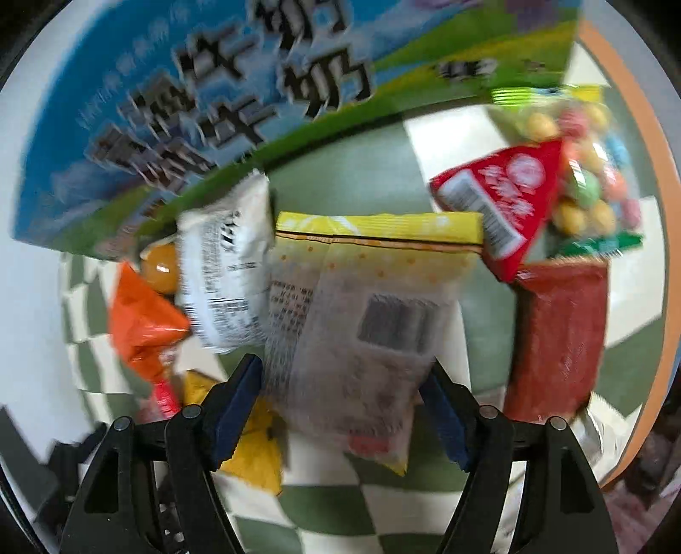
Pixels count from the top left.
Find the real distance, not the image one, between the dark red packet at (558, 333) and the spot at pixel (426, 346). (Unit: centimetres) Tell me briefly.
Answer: Straight line: 6 centimeters.
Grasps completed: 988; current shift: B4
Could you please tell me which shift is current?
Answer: B4
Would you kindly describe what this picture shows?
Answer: A black two-fingered gripper is positioned around a pale packet with a yellow top edge, among various colourful wrapped items and a large blue package with Chinese characters.
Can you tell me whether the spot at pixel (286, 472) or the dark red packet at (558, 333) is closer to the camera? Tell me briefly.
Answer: The dark red packet at (558, 333), by the look of it.
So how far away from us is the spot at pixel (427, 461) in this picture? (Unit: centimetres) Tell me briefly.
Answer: 11 centimeters from the camera.
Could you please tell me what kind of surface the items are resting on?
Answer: A green and white checkered surface
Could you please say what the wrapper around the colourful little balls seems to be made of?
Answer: Clear plastic
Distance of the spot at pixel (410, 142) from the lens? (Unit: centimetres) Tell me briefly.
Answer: The camera is 11 centimeters from the spot at pixel (410, 142).
